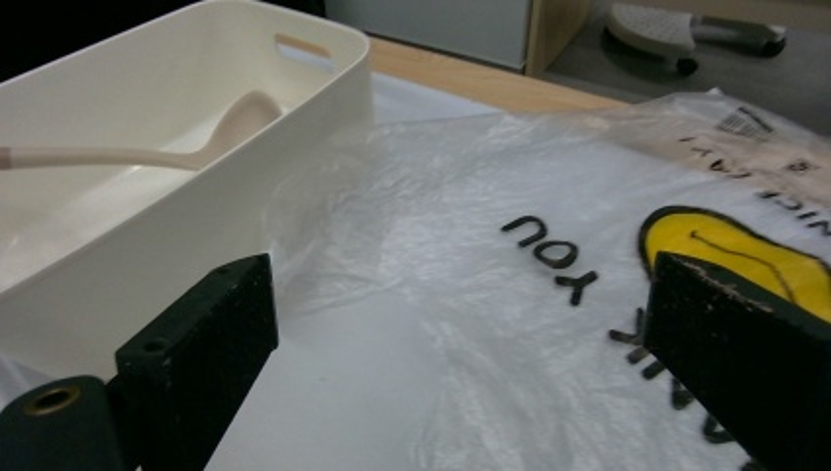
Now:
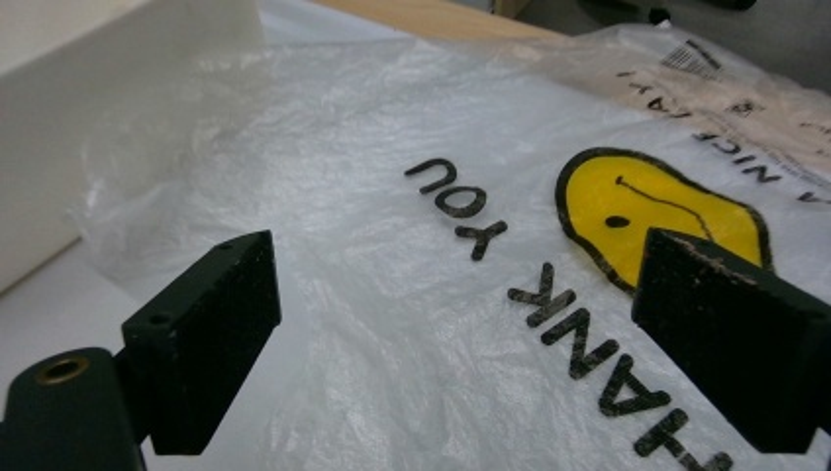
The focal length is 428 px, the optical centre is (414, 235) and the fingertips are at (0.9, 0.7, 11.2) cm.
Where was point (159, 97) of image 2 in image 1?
[312, 170]
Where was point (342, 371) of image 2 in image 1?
[471, 401]
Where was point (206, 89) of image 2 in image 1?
[341, 161]
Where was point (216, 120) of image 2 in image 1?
[346, 186]
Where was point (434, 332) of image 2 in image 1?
[547, 368]
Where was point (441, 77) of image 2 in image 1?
[525, 145]
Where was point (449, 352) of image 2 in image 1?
[563, 385]
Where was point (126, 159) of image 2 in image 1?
[287, 222]
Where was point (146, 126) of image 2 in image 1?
[298, 194]
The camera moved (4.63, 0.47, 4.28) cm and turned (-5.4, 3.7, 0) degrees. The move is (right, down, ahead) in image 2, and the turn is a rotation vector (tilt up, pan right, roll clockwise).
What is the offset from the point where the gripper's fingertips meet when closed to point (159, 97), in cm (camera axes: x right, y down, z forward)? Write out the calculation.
In image 1: (312, 170)
Lens distortion: small
With the camera's turn undone = (312, 170) rotated by (5.4, -3.7, 0) degrees = (280, 126)
Disparity in x = 280 − 159 = 121 px
Pixels from centre = 280 − 414 = -134 px
Depth = (focal length × move right − pixels from centre × move ahead) / disparity = (428 × 4.63 − (-134) × 4.28) / 121 = (1981.64 − (-573.52)) / 121 = 2555.16 / 121 = 21.1 cm
Right of the camera ≈ -12.7 cm
Down from the camera ≈ -6.9 cm
From the fingertips = (right, down, depth) − fingertips = (-12.7, -6.9, 21.1) − (0.9, 0.7, 11.2) = (-13.6, -7.6, 9.9) cm
Is that point where the fingertips would close? no
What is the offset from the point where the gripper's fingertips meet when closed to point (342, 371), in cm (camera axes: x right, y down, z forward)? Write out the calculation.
In image 1: (471, 401)
Lens distortion: small
With the camera's turn undone = (471, 401) rotated by (5.4, -3.7, 0) degrees = (442, 355)
Disparity in x = 442 − 342 = 100 px
Pixels from centre = 442 − 414 = 28 px
Depth = (focal length × move right − pixels from centre × move ahead) / disparity = (428 × 4.63 − 28 × 4.28) / 100 = (1981.64 − 119.84) / 100 = 1861.8 / 100 = 18.6 cm
Right of the camera = (x − centre x) × depth / focal length = (342 − 414) × 18.6 / 428 = -3.1 cm
Down from the camera = (y − centre y) × depth / focal length = (371 − 235) × 18.6 / 428 = 5.9 cm
From the fingertips = (right, down, depth) − fingertips = (-3.1, 5.9, 18.6) − (0.9, 0.7, 11.2) = (-4.0, 5.2, 7.4) cm
Is that point where the fingertips would close? no
